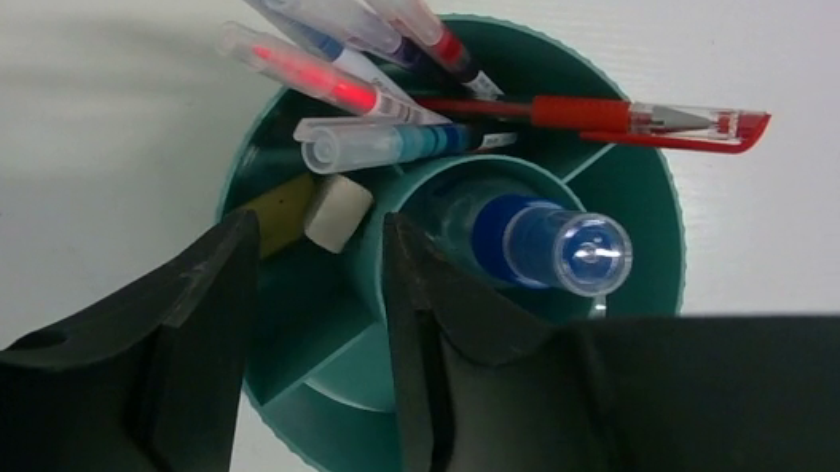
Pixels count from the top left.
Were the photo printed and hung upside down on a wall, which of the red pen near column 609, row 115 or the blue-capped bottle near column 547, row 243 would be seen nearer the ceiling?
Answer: The blue-capped bottle.
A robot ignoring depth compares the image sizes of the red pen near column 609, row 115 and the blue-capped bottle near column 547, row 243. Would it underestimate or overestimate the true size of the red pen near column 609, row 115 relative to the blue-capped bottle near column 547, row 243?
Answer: Underestimate.
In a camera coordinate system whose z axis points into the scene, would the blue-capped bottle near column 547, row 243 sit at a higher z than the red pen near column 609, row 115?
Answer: No.
